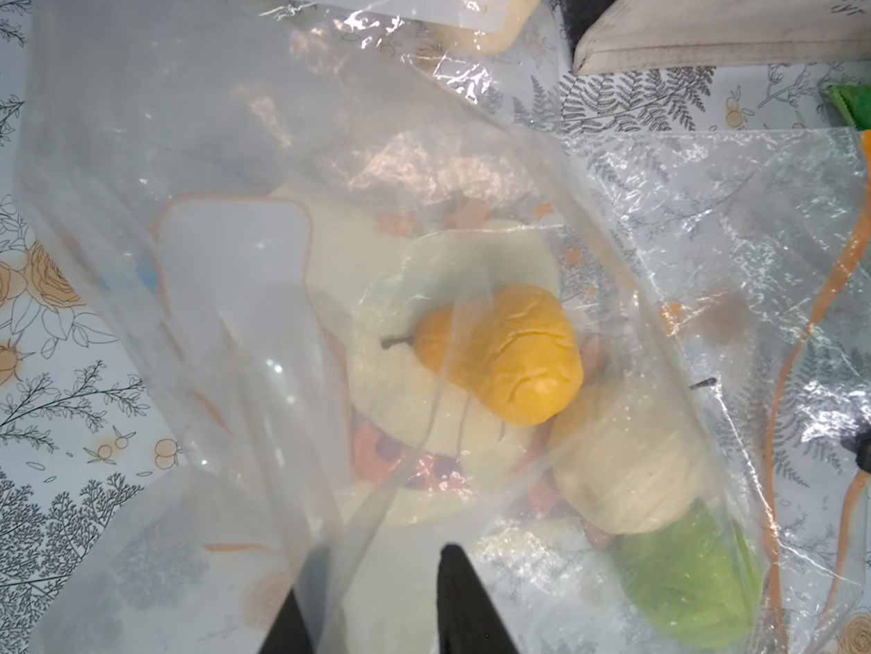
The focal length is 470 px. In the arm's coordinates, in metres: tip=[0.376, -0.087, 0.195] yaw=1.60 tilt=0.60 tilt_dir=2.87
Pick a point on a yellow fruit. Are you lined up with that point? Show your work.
Yellow fruit: at (513, 355)
Where the gripper would land, going straight down: (318, 429)
Offset right in the picture ≈ 0.086 m
Offset up in the picture ≈ 0.040 m
Picture right, in the arm's axes = (cos(yaw), sin(yaw)) = (cos(1.60), sin(1.60)) = (-0.029, 1.000)
Picture up, in the arm's axes = (-sin(yaw), cos(yaw)) = (-1.000, -0.029)
Move = offset right × picture right + offset up × picture up = 0.086 × (-0.029, 1.000) + 0.040 × (-1.000, -0.029) = (-0.042, 0.085) m
New position = tip + move = (0.376, -0.087) + (-0.042, 0.085) = (0.334, -0.002) m
Distance to move = √((-0.042)² + 0.085²) = 0.095 m
Lined up (within 0.02 m)? 0.095 ≥ 0.02, so no
